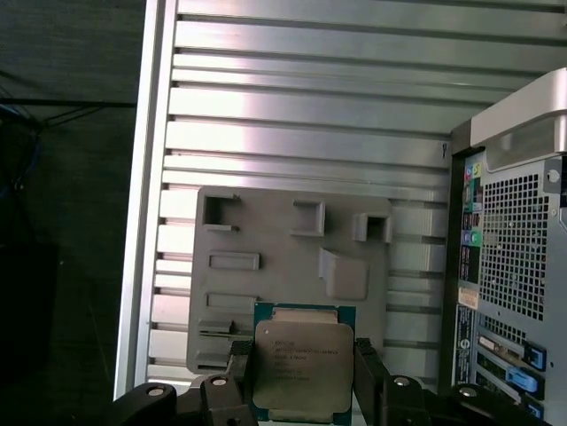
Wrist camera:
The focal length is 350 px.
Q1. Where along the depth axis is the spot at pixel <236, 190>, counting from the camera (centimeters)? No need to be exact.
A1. 40 centimeters

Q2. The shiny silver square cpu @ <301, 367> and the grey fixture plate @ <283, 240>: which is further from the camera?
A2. the grey fixture plate

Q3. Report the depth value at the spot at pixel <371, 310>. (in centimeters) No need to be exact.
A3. 39 centimeters

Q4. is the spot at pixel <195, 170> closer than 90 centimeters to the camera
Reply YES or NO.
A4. YES

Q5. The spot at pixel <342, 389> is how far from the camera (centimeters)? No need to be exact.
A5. 15 centimeters

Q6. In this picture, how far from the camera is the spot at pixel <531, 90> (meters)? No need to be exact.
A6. 0.26 meters

